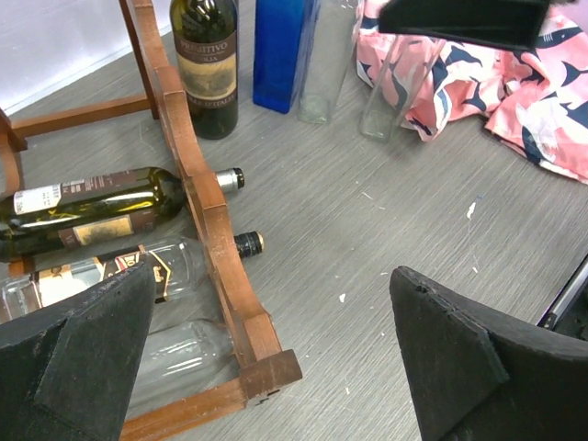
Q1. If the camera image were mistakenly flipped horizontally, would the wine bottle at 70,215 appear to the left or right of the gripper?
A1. right

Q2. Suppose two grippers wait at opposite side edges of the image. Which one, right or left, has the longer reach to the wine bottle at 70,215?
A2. right

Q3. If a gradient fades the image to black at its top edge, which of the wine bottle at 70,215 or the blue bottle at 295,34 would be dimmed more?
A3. the blue bottle

